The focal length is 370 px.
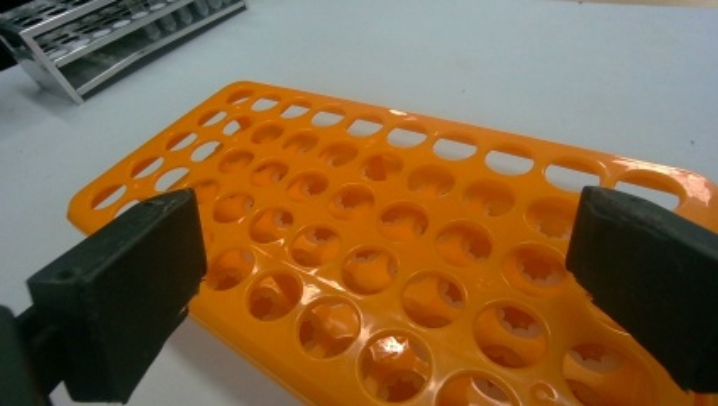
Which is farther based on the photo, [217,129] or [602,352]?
[217,129]

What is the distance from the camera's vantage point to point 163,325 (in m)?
0.072

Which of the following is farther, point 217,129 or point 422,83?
point 422,83

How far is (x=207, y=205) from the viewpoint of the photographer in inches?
6.12

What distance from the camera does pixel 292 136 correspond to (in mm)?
180

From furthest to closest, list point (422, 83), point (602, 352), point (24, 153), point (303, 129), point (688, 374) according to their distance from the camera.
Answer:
point (24, 153), point (422, 83), point (303, 129), point (602, 352), point (688, 374)

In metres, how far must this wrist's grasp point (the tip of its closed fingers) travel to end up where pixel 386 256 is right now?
0.017

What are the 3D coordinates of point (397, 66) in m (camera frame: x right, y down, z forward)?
(0.032, -0.114, 0.309)

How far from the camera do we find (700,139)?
0.634ft

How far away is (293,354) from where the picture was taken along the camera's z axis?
0.341ft

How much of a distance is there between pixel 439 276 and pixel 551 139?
14.5cm

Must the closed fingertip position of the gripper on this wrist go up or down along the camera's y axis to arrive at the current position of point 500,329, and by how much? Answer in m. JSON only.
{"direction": "down", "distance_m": 0.028}

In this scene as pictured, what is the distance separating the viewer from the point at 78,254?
6.0cm

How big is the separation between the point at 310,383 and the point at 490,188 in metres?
0.091

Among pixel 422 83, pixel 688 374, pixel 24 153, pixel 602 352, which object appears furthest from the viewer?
pixel 24 153

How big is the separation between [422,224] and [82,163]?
0.294 meters

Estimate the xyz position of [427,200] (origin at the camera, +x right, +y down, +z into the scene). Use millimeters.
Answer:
(25, -1, 135)

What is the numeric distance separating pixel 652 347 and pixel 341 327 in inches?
2.95

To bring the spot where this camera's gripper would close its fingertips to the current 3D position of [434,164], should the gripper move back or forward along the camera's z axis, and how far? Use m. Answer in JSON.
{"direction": "forward", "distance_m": 0.036}

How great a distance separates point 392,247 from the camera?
12.3 cm

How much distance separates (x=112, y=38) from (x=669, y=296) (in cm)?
46.8

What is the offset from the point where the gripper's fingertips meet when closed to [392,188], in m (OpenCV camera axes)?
(0.004, -0.012, 0.030)

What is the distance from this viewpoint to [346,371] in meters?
0.098

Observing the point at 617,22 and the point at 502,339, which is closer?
the point at 502,339

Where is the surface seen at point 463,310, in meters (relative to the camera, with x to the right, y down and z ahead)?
(0.030, 0.031, 0.105)

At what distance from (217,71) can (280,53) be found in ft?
0.214

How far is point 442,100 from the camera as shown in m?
0.263
